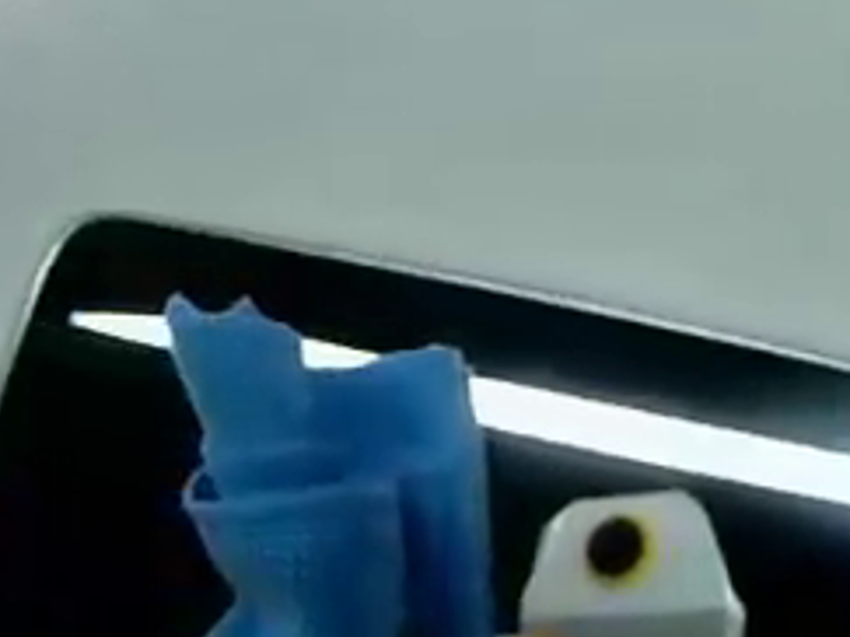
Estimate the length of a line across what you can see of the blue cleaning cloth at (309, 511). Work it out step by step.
True size: about 4.3 cm
Edge pixels: (186, 505), (483, 520)
Size in the image = sqrt((483 - 186)^2 + (520 - 505)^2) = 297 px
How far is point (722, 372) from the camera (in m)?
0.122
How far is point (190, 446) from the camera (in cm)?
16.1
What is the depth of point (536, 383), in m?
0.136
